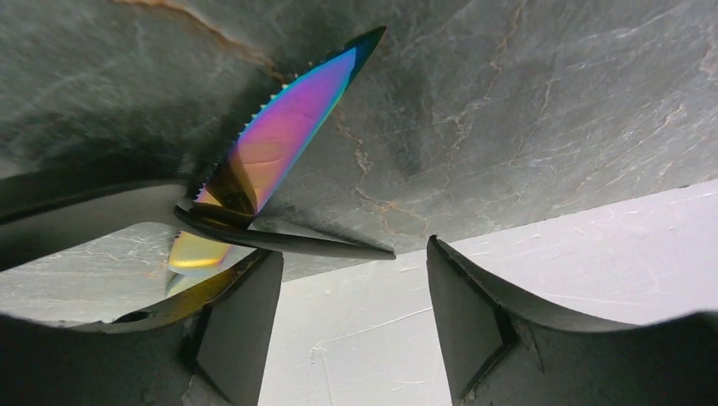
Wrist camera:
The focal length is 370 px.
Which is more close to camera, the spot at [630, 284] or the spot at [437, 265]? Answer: spot at [437, 265]
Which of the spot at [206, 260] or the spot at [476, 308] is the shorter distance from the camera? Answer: spot at [476, 308]
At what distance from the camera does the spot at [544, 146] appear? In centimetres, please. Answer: 12.3
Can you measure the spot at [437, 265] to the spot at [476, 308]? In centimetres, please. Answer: 4.1
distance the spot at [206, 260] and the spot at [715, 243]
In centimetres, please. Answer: 32.8
